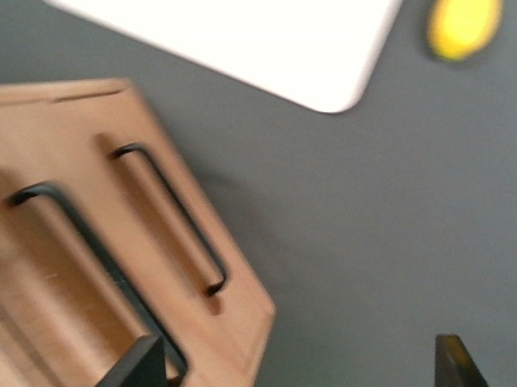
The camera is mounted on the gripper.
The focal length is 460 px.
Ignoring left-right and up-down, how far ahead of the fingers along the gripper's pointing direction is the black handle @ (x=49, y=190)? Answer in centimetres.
14.0 centimeters
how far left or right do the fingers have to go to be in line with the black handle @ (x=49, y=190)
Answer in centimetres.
Left by 16.6 centimeters
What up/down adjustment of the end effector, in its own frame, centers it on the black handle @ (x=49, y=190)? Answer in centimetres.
Up by 3.2 centimeters
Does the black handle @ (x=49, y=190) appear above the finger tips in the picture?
Yes
